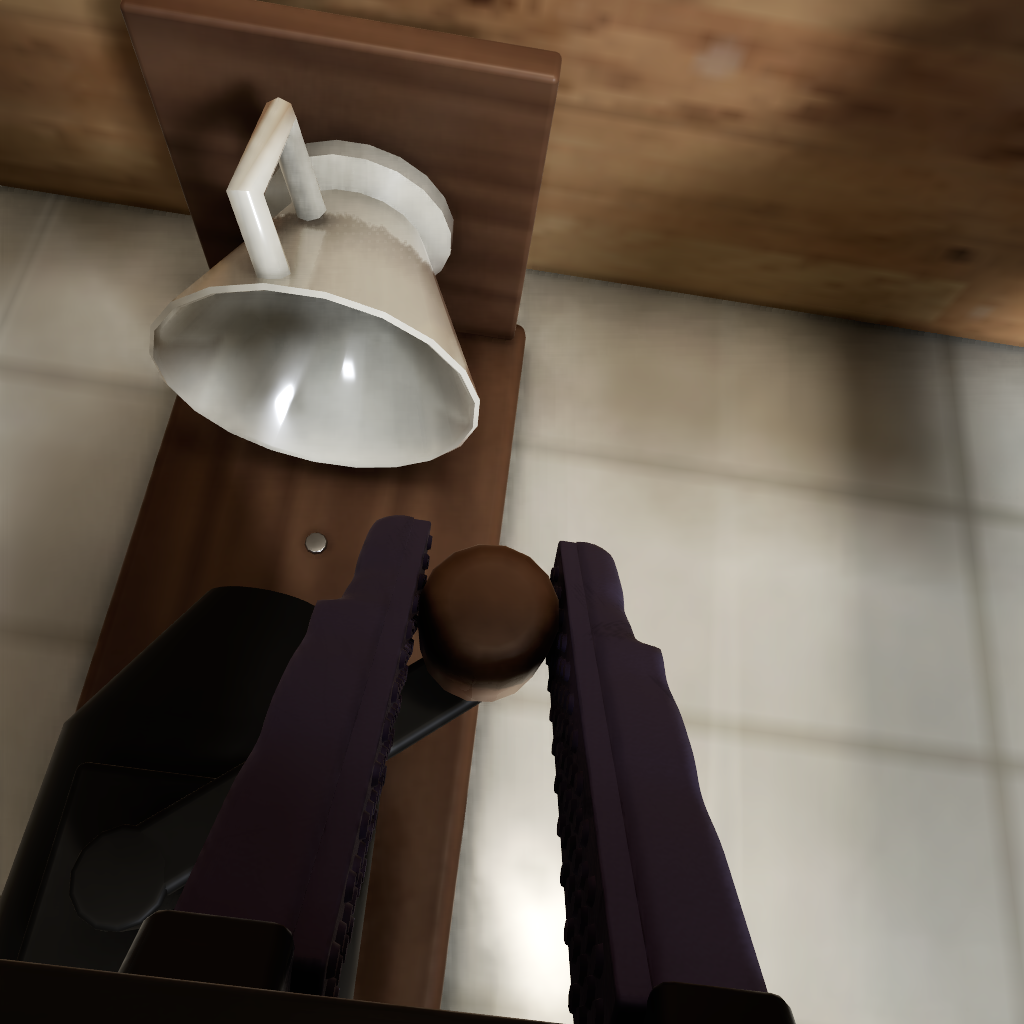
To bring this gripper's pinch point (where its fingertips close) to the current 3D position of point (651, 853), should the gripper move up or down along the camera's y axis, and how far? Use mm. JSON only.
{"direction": "down", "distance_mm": 24}

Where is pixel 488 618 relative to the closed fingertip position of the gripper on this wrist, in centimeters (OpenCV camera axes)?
(0.1, 0.6, -3.3)

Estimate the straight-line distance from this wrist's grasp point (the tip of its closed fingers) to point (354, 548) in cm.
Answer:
14.4

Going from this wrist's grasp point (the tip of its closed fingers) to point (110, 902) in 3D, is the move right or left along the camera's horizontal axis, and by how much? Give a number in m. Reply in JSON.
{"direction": "left", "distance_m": 0.067}

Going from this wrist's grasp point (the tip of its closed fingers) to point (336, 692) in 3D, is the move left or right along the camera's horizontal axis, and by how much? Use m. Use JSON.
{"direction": "left", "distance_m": 0.017}

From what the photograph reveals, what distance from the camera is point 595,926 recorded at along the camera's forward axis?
8.5cm

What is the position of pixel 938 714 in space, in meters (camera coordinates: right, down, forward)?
(0.160, 0.076, 0.317)

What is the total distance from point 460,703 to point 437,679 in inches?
0.84

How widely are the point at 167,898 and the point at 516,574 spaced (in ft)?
0.290

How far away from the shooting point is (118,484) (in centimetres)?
32.0

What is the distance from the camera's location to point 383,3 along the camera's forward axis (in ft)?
0.893

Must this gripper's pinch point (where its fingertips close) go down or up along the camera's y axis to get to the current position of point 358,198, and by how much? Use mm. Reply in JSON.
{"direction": "up", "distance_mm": 107}

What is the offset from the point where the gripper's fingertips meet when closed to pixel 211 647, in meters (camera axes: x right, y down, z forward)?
(-0.068, 0.021, 0.035)

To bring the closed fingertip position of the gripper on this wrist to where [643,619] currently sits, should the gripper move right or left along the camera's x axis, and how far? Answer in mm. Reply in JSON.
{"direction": "right", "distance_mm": 54}

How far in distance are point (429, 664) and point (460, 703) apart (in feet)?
0.088

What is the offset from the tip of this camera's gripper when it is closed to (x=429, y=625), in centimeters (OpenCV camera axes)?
(-0.9, 0.7, -3.2)

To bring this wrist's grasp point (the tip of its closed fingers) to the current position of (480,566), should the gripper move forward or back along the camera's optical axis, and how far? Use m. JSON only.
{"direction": "back", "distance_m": 0.029}

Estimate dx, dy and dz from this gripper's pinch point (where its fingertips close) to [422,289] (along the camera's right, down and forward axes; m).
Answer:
(-0.021, -0.075, 0.076)

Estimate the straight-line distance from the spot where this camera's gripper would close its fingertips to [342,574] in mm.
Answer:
142

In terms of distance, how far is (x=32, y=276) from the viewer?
0.353m
